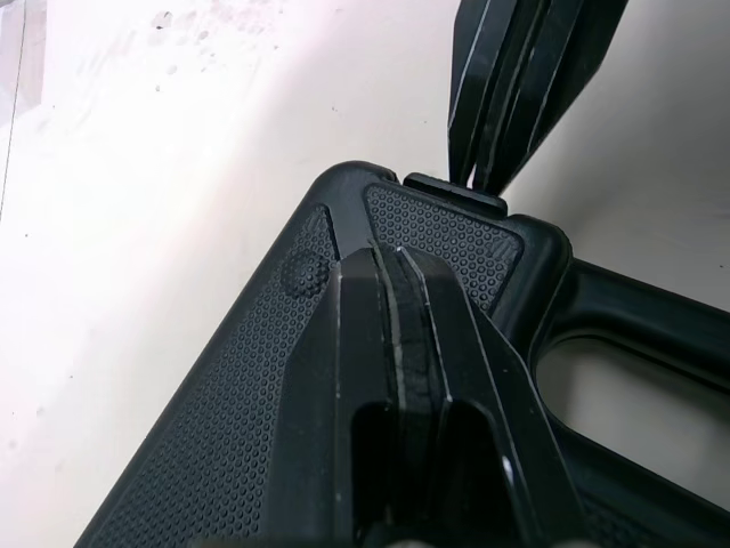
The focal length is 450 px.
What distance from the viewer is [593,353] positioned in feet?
0.378

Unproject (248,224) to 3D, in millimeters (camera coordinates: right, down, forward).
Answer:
(-54, -22, 202)

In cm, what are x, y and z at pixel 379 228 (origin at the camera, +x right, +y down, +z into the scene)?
(0.3, -1.1, 11.1)

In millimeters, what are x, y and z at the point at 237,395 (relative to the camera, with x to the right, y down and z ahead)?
(-32, 30, 111)

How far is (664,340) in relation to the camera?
98 millimetres

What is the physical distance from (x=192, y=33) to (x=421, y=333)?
1.076 feet

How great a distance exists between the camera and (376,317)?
0.210 ft

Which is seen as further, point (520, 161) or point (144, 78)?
point (144, 78)

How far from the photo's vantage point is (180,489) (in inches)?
4.14

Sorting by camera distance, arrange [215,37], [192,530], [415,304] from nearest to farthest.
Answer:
[415,304] < [192,530] < [215,37]

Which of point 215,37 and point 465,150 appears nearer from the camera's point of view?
point 465,150

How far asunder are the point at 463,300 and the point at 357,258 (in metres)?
0.024

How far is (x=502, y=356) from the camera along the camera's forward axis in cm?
6.2

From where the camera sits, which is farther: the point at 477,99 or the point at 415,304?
the point at 477,99

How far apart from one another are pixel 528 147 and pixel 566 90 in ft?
0.050

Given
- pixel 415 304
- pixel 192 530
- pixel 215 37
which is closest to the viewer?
pixel 415 304

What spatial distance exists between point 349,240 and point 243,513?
0.219ft

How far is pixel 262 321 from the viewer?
0.116 meters

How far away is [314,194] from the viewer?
0.126 meters

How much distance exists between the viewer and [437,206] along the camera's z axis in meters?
0.110

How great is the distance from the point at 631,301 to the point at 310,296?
0.248ft

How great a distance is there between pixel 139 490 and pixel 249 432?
3.3 centimetres

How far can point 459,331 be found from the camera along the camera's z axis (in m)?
0.063
